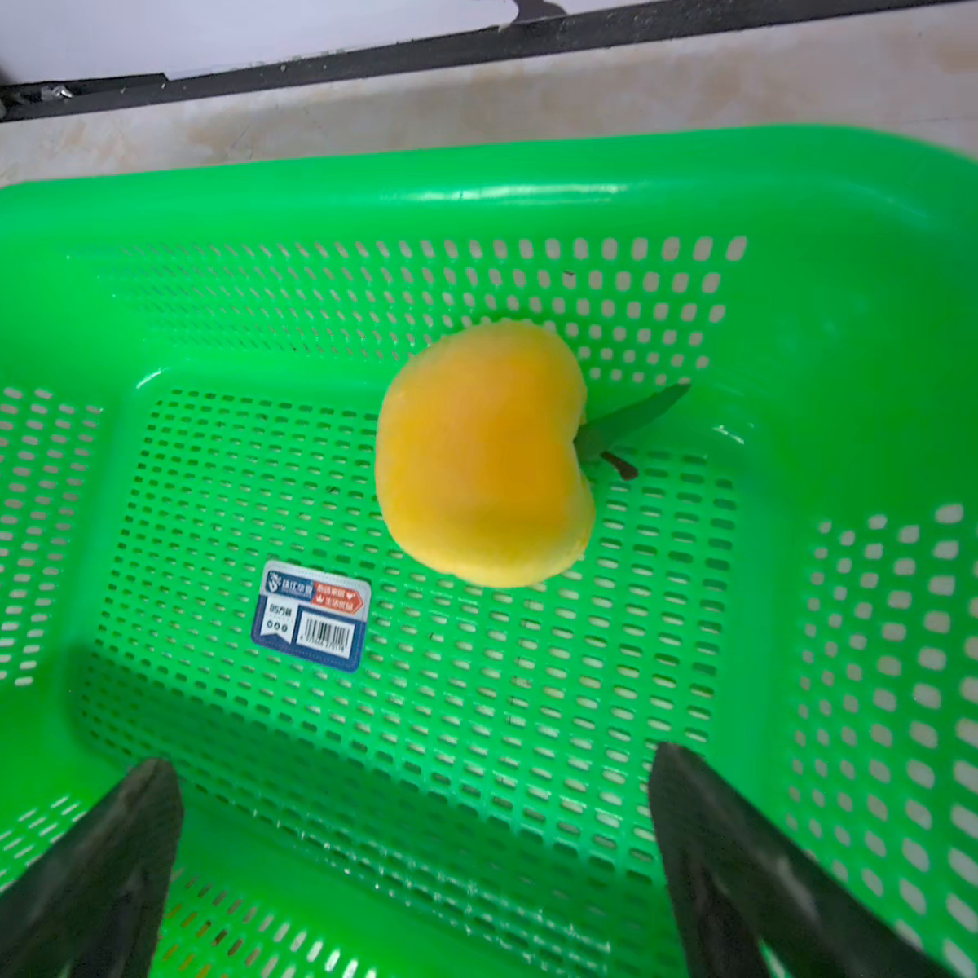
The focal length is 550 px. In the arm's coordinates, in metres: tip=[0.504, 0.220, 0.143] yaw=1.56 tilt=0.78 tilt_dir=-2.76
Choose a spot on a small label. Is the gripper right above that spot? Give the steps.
Small label: pixel (314, 605)
Spot straight below the gripper: (529, 701)
Gap right in the picture ≈ -0.091 m
Gap up in the picture ≈ 0.032 m
Picture right, in the arm's axes = (cos(yaw), sin(yaw)) = (cos(1.56), sin(1.56)) = (0.011, 1.000)
Picture up, in the arm's axes = (-sin(yaw), cos(yaw)) = (-1.000, 0.011)
Move = gap right × picture right + gap up × picture up = -0.091 × (0.011, 1.000) + 0.032 × (-1.000, 0.011) = (-0.033, -0.091) m
New position = tip + move = (0.504, 0.220) + (-0.033, -0.091) = (0.471, 0.129) m
Distance to move = √((-0.033)² + (-0.091)²) = 0.097 m
Lined up (within 0.02 m)? 0.097 ≥ 0.02, so no
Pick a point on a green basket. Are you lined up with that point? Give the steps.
Green basket: pixel (879, 596)
Spot straight below the gripper: (529, 701)
Gap right in the picture ≈ 0.096 m
Gap up in the picture ≈ 0.034 m
Picture right, in the arm's axes = (cos(yaw), sin(yaw)) = (cos(1.56), sin(1.56)) = (0.011, 1.000)
Picture up, in the arm's axes = (-sin(yaw), cos(yaw)) = (-1.000, 0.011)
Move = gap right × picture right + gap up × picture up = 0.096 × (0.011, 1.000) + 0.034 × (-1.000, 0.011) = (-0.033, 0.096) m
New position = tip + move = (0.504, 0.220) + (-0.033, 0.096) = (0.471, 0.316) m
Distance to move = √((-0.033)² + 0.096²) = 0.102 m
Lined up (within 0.02 m)? 0.102 ≥ 0.02, so no
